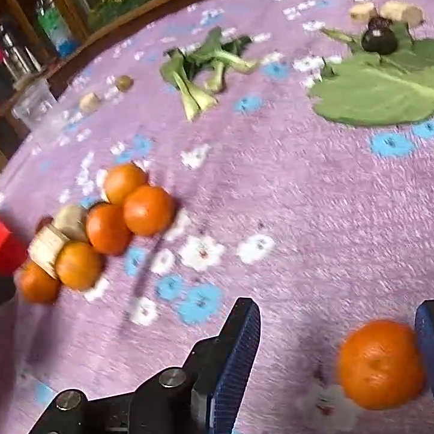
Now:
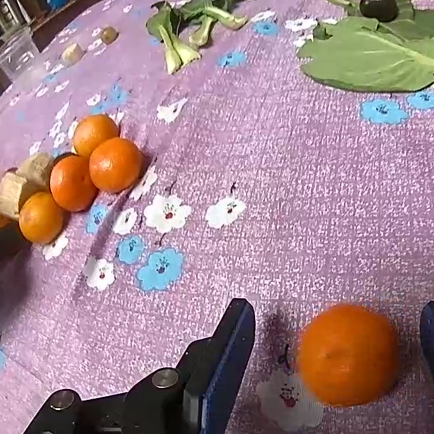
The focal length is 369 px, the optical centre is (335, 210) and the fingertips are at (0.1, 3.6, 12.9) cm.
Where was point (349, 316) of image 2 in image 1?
[372, 332]
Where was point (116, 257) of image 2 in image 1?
[157, 294]
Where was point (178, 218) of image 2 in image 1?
[212, 256]
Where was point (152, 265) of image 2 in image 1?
[192, 300]
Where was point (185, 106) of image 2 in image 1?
[209, 152]
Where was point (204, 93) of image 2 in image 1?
[226, 139]
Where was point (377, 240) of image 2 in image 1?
[394, 263]
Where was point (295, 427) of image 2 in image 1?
[332, 432]
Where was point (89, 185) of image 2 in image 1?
[124, 230]
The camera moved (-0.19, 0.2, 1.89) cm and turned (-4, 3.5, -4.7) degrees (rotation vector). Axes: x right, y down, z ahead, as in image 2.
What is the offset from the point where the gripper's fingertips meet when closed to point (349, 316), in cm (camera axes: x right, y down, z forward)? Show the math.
In image 1: (372, 332)
Lens distortion: too large to triangulate
Estimated depth ~ 10.7 cm
Right of the camera = (x - centre x) * depth / focal length = (349 - 335) * 10.7 / 369 = 0.4 cm
Down from the camera = (y - centre y) * depth / focal length = (316 - 210) * 10.7 / 369 = 3.1 cm
From the fingertips = (right, down, depth) - fingertips = (0.4, 3.1, 10.7) - (0.1, 3.6, 12.9) = (0.3, -0.5, -2.2) cm
Would the fingertips close on that exact spot? maybe
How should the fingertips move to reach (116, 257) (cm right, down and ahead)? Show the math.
In image 1: (157, 294)
Lens distortion: too large to triangulate
Estimated depth ~ 17.0 cm
Right of the camera ~ -11.6 cm
Down from the camera ~ 2.5 cm
From the fingertips = (right, down, depth) - fingertips = (-11.6, 2.5, 17.0) - (0.1, 3.6, 12.9) = (-11.7, -1.1, 4.1) cm
Would the fingertips close on that exact spot? no
